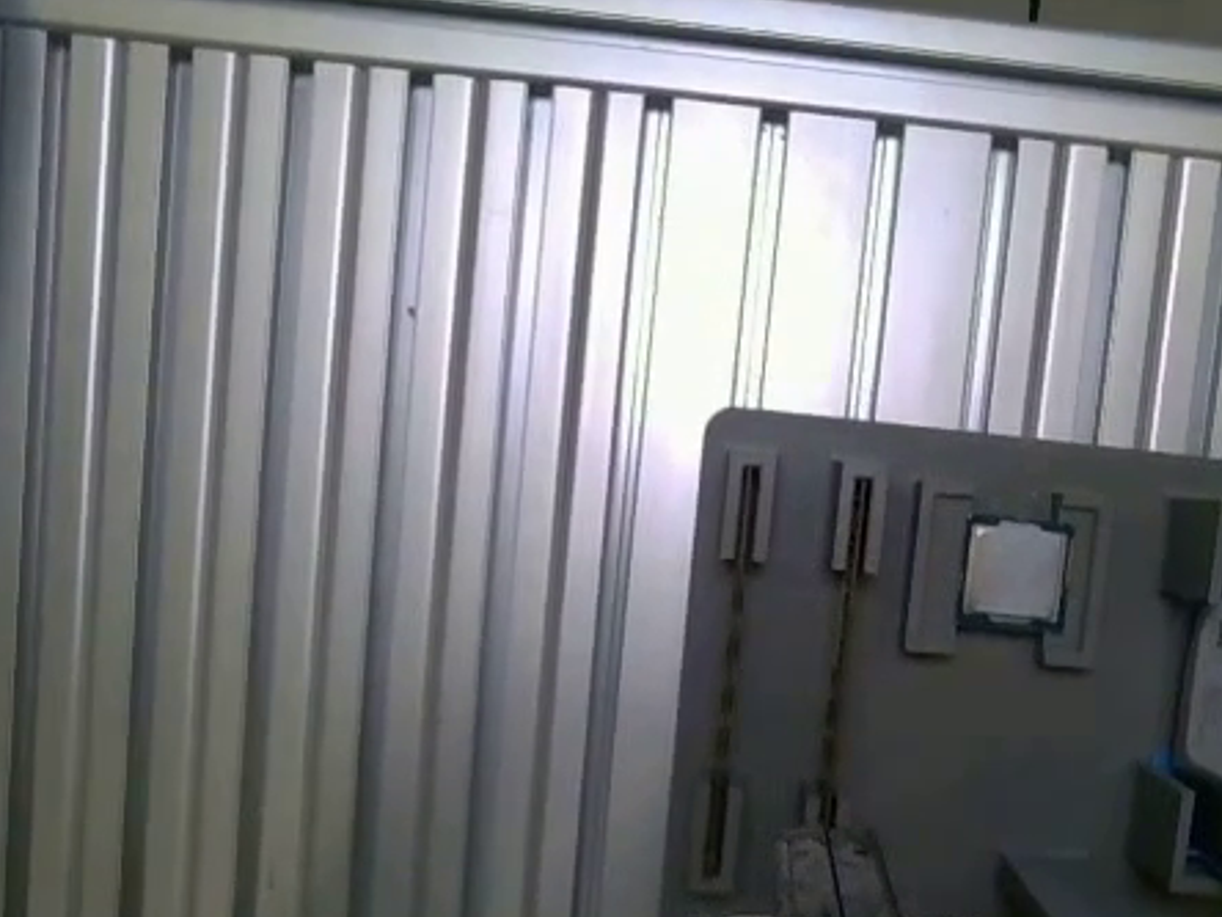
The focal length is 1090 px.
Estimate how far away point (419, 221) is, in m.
0.36
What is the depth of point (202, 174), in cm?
35.5
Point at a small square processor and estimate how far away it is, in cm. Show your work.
Position in the image: (1016, 574)
Edges: (1008, 627), (1021, 520)
Span in the image = sqrt((1021 - 1008)^2 + (627 - 520)^2) = 108 px
True span ≈ 3.5 cm
Distance = focal length * true span / span in the image = 1090 * 3.5 / 108 = 35.3 cm
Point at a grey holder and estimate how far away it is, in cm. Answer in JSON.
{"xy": [964, 780], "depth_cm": 37.2}
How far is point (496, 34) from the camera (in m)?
0.35
